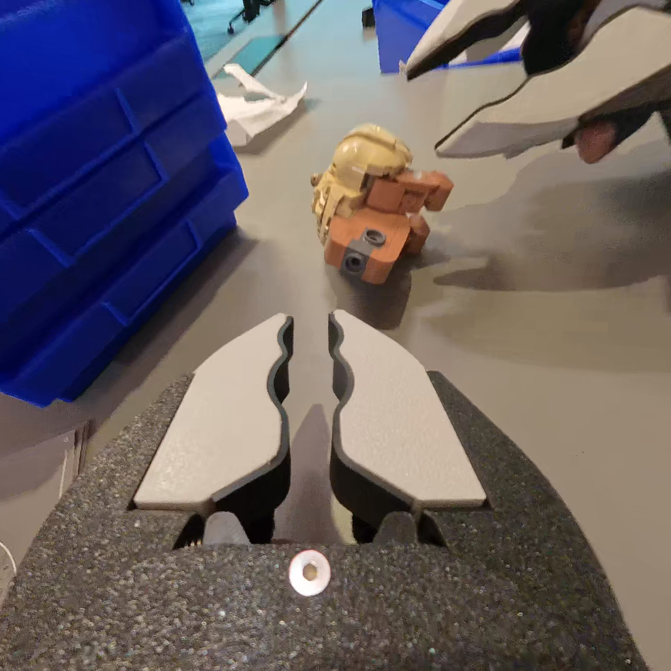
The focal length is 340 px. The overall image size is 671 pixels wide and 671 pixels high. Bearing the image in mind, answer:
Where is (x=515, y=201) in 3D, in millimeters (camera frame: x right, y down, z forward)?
(132, -100, 266)

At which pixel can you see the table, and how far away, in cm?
(522,374), 18.6 cm

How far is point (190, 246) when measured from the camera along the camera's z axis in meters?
0.232

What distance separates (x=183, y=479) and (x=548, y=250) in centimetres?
25.2

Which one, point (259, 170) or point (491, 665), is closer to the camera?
point (491, 665)

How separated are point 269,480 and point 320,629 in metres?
0.029

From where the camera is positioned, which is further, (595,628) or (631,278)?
(631,278)

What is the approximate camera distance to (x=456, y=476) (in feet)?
0.225

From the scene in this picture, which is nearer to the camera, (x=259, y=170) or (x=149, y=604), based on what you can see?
(x=149, y=604)

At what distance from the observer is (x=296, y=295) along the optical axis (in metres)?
0.238

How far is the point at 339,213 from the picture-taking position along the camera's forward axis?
0.195 meters

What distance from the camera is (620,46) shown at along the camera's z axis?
5.70 inches

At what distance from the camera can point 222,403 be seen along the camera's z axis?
8.3 centimetres

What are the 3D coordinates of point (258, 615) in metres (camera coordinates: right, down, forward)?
(-0.011, 0.037, 0.044)

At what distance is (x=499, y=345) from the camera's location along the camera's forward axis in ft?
0.647

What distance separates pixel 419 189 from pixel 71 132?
0.581ft

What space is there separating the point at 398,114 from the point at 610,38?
0.847 feet

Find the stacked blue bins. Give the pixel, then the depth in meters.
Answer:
(62, 155), 0.150 meters

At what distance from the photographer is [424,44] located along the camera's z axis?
0.162m
